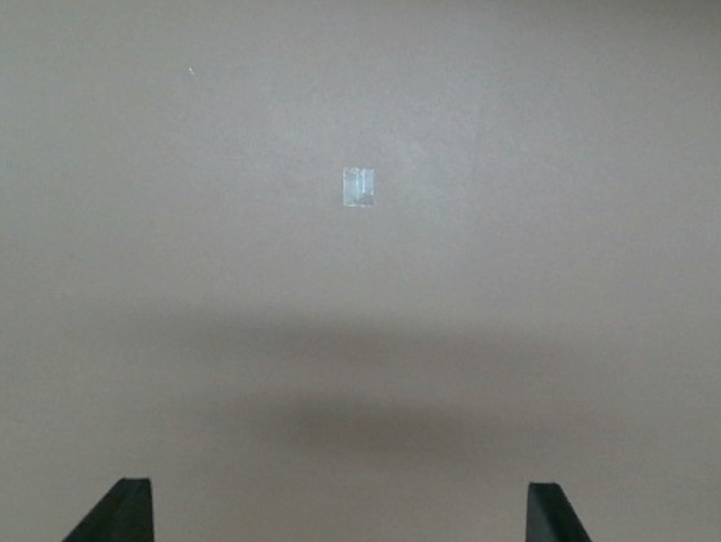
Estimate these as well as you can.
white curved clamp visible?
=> no
